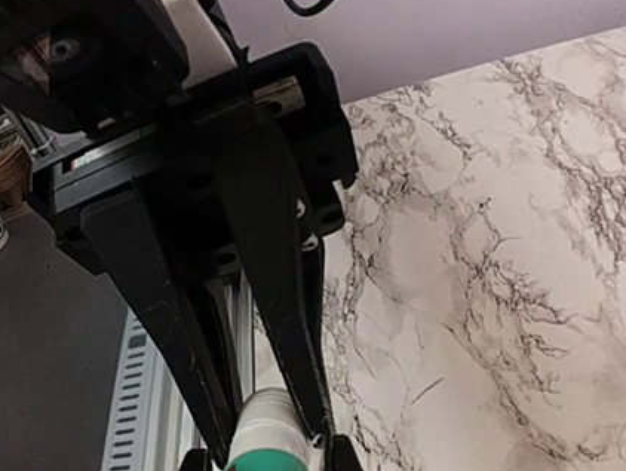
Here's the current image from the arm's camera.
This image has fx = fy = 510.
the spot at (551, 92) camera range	53.4cm.
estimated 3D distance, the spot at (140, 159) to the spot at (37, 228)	61.0cm.
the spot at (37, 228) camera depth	64.3cm.
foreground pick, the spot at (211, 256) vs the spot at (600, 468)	The spot at (211, 256).
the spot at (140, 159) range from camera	13.4cm.
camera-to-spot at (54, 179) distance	13.7cm.
